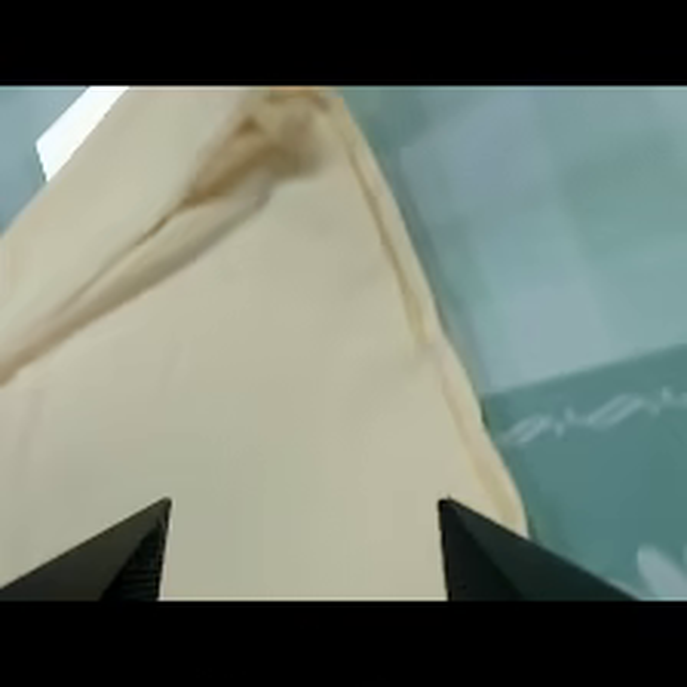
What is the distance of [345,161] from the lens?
12.74 inches

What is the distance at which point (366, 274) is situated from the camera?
328mm

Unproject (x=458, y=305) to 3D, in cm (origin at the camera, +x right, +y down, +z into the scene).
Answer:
(7.0, -3.4, 30.7)

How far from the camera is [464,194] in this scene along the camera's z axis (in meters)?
0.296

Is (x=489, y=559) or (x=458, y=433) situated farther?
(x=458, y=433)

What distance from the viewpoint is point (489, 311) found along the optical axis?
299mm

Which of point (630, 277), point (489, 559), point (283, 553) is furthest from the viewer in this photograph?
point (283, 553)

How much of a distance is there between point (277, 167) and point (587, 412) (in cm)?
18.4

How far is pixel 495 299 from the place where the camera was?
11.68 inches

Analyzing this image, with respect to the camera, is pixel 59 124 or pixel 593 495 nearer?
pixel 593 495

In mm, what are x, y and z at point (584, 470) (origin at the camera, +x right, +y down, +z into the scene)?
(115, 36, 283)

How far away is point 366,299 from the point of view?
1.083 feet

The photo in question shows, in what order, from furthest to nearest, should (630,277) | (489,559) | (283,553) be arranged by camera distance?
(283,553)
(630,277)
(489,559)

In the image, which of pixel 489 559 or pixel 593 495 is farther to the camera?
pixel 593 495

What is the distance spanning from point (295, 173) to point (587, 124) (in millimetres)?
134

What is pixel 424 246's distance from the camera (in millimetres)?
310

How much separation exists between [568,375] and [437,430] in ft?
0.209

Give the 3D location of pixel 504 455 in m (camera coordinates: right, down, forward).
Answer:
(0.089, 0.032, 0.303)

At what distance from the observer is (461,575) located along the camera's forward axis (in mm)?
177

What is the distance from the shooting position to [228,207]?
0.367 meters

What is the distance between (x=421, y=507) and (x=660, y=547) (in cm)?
10.1

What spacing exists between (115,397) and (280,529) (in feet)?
0.494

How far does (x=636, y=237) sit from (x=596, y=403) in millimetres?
64
